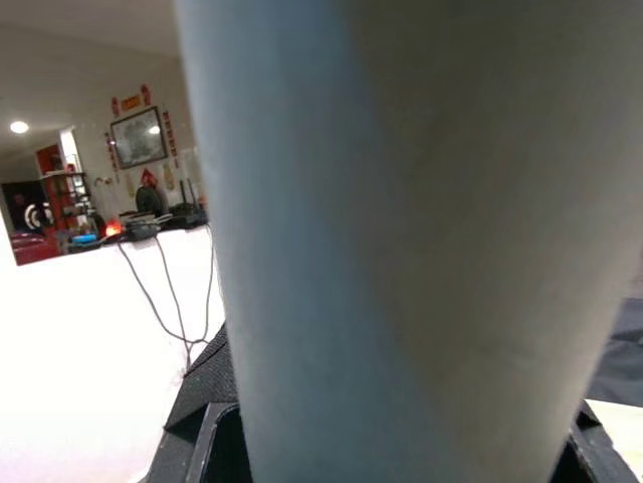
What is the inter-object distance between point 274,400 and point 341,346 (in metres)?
0.01

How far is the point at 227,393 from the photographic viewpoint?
73 mm

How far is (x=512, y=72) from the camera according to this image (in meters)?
0.05

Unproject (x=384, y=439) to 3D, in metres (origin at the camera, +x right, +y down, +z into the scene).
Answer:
(0.009, 0.029, 0.060)

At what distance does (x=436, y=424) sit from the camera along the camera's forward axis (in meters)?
0.06

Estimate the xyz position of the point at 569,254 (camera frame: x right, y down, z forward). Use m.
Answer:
(0.031, 0.002, 0.052)

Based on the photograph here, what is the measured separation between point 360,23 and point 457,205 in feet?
0.08

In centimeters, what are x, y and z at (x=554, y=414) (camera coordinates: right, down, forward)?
(3.4, 2.6, 6.1)

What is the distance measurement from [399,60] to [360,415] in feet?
0.15

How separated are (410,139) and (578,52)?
0.069ft

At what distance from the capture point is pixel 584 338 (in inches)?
2.27

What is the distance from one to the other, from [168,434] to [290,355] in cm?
3.1

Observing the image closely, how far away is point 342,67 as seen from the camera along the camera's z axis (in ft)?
0.15

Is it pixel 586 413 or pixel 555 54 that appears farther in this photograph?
pixel 586 413

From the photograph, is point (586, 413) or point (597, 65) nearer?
point (597, 65)

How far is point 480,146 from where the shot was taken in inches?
1.85

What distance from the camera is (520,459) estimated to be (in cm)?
6.2

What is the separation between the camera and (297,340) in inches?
2.15

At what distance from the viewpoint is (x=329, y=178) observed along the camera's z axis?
48mm

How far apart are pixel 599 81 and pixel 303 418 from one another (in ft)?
0.19
